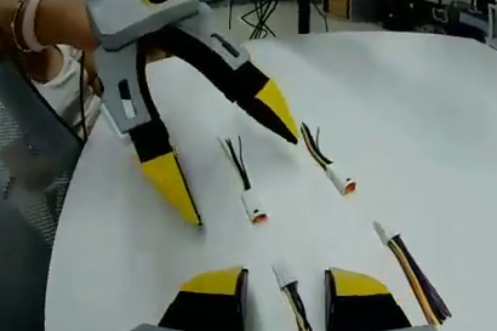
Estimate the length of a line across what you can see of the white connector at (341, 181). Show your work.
Physical size ≈ 2.9 cm
Endpoints: (326, 166), (352, 192)
Size in pixels = √((352 − 326)² + (192 − 166)²) = 37 px
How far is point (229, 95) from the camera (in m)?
0.19
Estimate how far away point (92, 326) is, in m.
0.10
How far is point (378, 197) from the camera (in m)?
0.18
